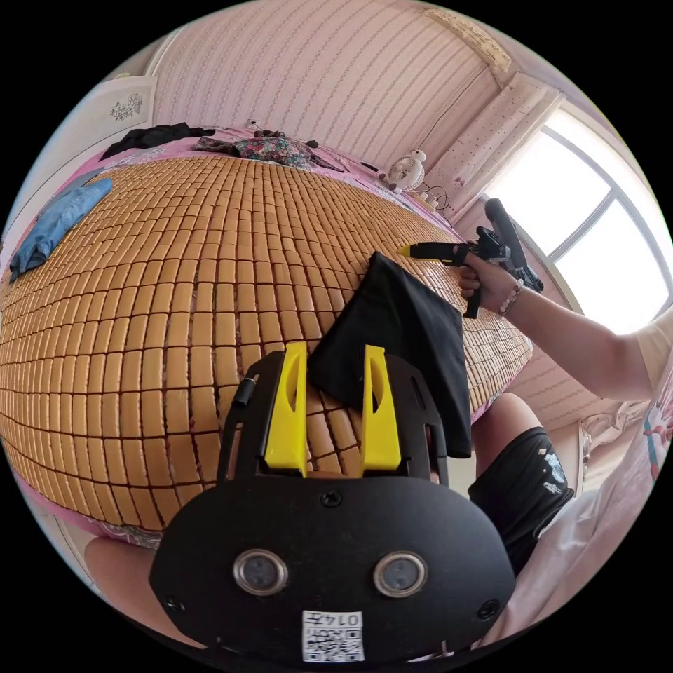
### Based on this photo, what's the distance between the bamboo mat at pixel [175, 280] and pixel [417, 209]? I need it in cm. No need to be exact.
124 cm.

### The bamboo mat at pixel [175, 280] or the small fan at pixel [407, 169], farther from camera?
The small fan.

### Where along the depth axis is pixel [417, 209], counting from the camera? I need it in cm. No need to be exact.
96 cm.

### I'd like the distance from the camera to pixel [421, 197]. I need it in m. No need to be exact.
1.13 m.

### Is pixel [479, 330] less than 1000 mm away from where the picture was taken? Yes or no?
Yes.

